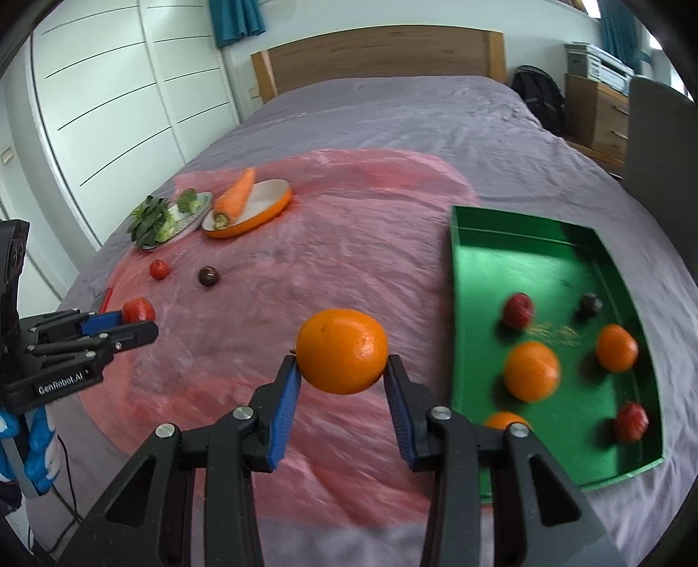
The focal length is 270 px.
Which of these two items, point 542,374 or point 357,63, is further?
point 357,63

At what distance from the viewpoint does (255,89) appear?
142.3cm

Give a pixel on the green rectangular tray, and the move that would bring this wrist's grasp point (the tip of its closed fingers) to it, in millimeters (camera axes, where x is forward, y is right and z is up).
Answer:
(480,271), offset (126, 145, 59)

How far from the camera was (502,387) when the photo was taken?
0.172 m

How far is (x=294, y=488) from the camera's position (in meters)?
0.144

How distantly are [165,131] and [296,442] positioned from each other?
5.140 ft

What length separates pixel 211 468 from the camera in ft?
0.173

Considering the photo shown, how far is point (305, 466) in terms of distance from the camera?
0.506 ft

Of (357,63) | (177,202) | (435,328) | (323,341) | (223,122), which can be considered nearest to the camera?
(323,341)

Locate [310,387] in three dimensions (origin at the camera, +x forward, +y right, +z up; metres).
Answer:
(0.193, -0.023, -0.072)

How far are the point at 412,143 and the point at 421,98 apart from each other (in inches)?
23.30

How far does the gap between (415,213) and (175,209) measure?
0.541 metres

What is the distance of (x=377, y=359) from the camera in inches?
4.13

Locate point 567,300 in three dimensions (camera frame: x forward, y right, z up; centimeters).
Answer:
(20.7, 23.7, -0.8)

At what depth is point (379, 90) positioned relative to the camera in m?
0.971

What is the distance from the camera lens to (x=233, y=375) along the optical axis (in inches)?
8.42

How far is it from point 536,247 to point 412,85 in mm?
1132

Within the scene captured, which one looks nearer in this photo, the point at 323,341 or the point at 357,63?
the point at 323,341
